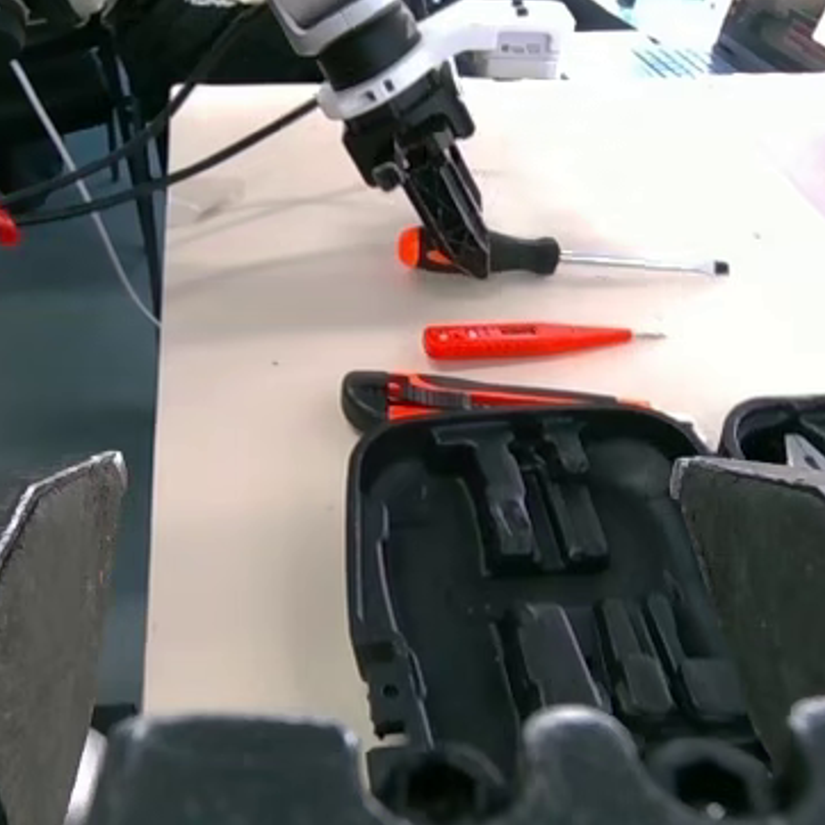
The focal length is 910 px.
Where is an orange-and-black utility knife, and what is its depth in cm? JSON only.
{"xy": [377, 397], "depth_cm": 36.6}
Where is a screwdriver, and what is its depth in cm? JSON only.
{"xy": [447, 340], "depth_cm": 39.7}
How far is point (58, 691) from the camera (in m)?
0.076
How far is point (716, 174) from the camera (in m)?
0.514
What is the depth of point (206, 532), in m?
0.334
